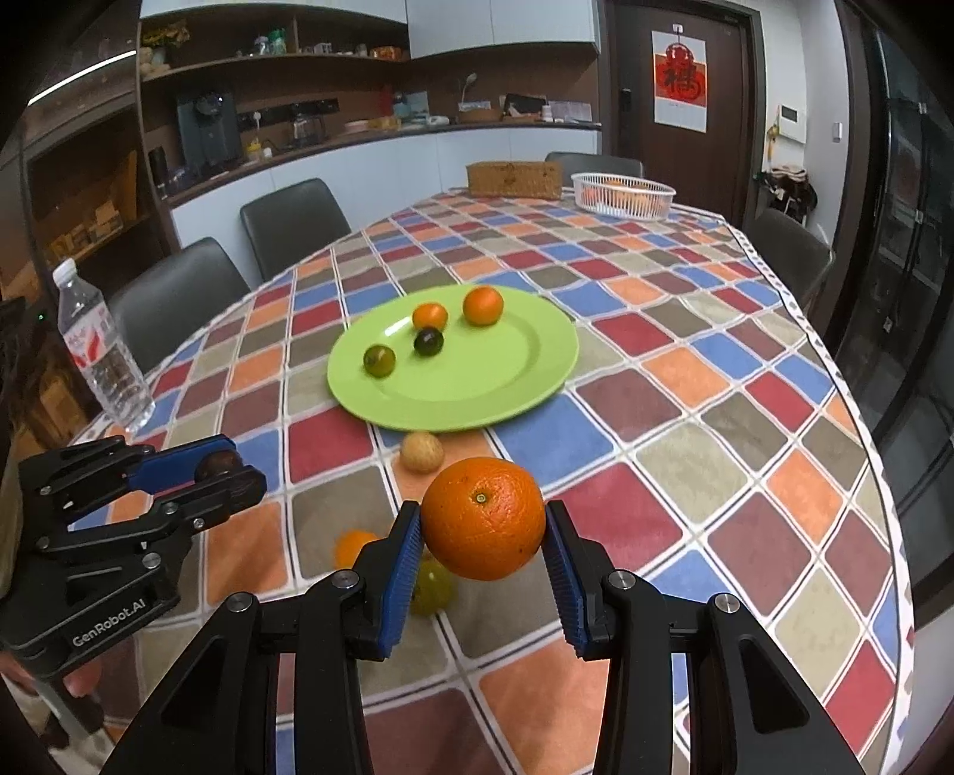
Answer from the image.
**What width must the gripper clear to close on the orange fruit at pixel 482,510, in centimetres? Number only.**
3.7

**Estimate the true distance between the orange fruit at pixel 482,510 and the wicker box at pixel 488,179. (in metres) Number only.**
1.004

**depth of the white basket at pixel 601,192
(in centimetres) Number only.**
70.0

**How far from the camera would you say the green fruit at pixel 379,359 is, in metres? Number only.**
0.294

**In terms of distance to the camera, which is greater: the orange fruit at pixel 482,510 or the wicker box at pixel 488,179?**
wicker box

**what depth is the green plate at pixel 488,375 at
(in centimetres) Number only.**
30.0

